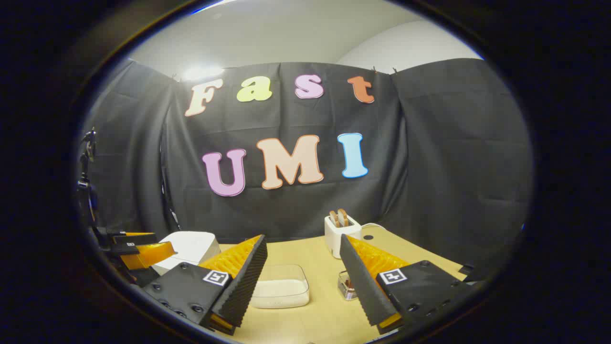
Q: In terms of distance to the camera, which is greater: the spot at pixel [354, 80] or the spot at pixel [191, 178]?
A: the spot at pixel [354, 80]
Q: Estimate how far from the lens the spot at pixel [220, 131] is.
A: 772 millimeters
Q: what depth is the spot at pixel [406, 143] at
A: 924 millimeters
